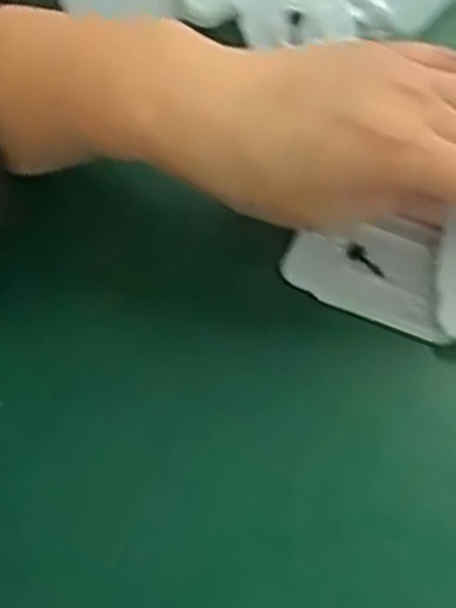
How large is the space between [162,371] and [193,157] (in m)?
0.095

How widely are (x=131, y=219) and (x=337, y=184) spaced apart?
0.295ft

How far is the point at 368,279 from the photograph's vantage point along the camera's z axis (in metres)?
0.354

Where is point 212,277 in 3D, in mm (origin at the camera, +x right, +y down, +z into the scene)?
(-6, -10, 364)

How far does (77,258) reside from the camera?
14.56 inches

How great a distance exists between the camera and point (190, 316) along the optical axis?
0.369 metres

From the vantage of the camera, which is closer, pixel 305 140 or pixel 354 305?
pixel 305 140

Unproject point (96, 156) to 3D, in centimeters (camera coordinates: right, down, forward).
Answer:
(-4.9, -5.4, 35.5)

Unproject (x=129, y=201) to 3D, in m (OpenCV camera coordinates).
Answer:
(-0.037, -0.038, 0.362)

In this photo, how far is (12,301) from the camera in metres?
0.374

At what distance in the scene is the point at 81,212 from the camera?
365 mm

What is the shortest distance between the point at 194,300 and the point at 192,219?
0.031 meters

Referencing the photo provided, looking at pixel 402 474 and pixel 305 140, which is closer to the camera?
pixel 305 140

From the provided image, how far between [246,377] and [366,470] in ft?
0.179

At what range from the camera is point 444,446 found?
34.9 cm

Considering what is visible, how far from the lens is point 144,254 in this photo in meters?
0.367

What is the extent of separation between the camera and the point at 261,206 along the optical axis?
324 mm

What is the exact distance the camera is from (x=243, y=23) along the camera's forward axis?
39.2 cm

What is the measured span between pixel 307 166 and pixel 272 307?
0.238 ft
